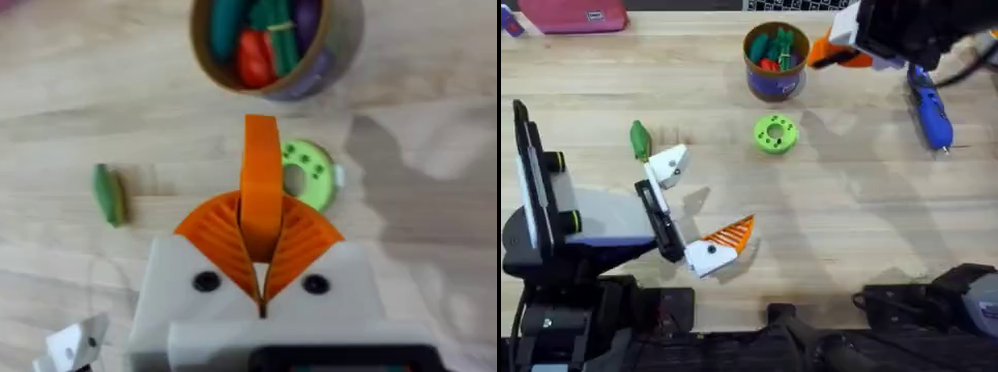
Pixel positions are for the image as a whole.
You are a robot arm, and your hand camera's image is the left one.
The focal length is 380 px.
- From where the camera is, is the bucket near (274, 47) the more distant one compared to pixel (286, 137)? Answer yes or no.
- no
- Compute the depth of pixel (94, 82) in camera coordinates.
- 56.9 cm
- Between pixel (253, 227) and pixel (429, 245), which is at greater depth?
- pixel (429, 245)
